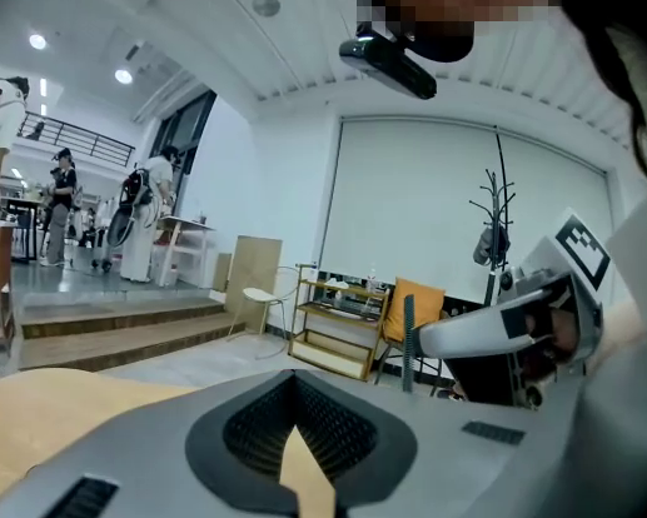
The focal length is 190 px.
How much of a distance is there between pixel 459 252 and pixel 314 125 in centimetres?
199.0

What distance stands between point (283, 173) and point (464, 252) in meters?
1.983

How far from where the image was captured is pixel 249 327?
1.781m

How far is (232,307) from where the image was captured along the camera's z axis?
1.901 m

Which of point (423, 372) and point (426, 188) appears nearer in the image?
point (423, 372)

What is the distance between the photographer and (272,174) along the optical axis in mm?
2052

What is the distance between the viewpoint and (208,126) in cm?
263.1

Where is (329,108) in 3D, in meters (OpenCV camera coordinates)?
(0.125, -1.764, 1.937)

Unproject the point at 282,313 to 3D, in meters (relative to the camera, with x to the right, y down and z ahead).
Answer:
(-0.410, 0.550, 1.814)

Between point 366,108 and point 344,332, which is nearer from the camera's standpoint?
point 344,332

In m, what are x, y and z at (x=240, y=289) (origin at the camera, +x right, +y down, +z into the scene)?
(-0.911, 0.334, 1.936)

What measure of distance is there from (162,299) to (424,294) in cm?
233.3

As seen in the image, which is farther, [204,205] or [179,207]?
[179,207]

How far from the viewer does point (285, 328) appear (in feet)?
5.858

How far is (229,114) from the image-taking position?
2.472 metres

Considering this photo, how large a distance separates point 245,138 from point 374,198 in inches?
75.74

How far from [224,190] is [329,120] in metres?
1.573

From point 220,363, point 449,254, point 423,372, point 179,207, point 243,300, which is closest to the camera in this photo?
point 220,363

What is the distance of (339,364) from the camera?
4.290 ft

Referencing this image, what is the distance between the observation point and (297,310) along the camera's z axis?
171.1 cm

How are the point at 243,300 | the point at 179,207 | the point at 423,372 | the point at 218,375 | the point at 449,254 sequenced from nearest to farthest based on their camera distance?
1. the point at 218,375
2. the point at 423,372
3. the point at 449,254
4. the point at 243,300
5. the point at 179,207

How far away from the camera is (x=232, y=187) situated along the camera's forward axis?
2.226 m

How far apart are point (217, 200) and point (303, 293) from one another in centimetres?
178.1
